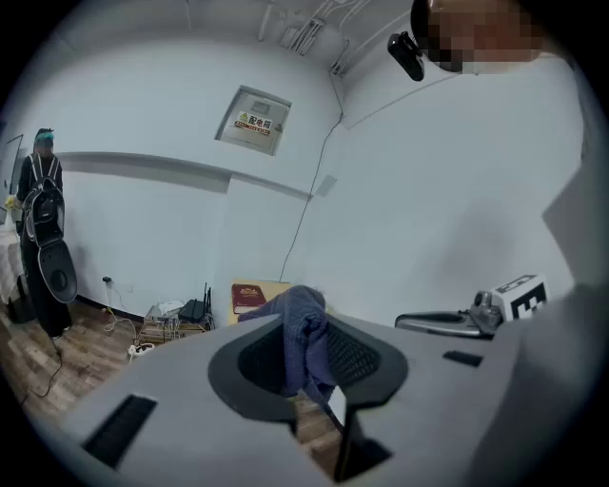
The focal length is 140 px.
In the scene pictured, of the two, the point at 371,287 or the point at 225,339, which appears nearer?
the point at 225,339

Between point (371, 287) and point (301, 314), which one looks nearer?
point (301, 314)

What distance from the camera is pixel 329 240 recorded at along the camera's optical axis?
105.2 cm

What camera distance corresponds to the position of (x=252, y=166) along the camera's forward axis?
3.082 feet

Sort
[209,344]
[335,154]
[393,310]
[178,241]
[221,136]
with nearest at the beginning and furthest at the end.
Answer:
1. [209,344]
2. [393,310]
3. [221,136]
4. [178,241]
5. [335,154]

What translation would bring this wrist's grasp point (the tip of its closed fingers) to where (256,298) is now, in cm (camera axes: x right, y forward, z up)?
(-25.5, 58.0, -22.9)

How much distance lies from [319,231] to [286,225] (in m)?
0.27

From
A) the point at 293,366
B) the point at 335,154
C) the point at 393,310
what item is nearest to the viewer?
the point at 293,366

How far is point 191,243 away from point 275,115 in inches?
50.00

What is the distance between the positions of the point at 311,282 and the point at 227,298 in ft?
2.33

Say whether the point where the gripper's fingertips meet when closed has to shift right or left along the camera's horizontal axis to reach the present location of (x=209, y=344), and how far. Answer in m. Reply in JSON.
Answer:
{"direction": "left", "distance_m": 0.055}

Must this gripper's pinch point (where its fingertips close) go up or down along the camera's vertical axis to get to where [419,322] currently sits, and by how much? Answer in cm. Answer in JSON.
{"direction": "down", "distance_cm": 4.3}

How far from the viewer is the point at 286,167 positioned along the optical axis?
41.07 inches

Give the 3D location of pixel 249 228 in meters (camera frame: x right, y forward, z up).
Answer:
(-0.422, 1.063, 0.111)

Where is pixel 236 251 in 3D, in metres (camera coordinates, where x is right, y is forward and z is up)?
(-0.526, 1.047, -0.065)

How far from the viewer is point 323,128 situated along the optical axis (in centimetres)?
110.5

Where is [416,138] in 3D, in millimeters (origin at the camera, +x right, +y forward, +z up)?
(595, 549, 561)

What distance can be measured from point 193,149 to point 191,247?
0.73 meters

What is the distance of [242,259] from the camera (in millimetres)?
1074

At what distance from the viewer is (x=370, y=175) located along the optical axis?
80.9 cm

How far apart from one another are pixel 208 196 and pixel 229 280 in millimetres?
684

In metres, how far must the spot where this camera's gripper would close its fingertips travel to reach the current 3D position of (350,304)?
0.78

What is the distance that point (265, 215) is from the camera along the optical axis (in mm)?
1097

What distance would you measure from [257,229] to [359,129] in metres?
1.15

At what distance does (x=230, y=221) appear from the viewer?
1.00 m

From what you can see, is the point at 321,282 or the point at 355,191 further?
the point at 321,282

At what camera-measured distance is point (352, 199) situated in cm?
91.9
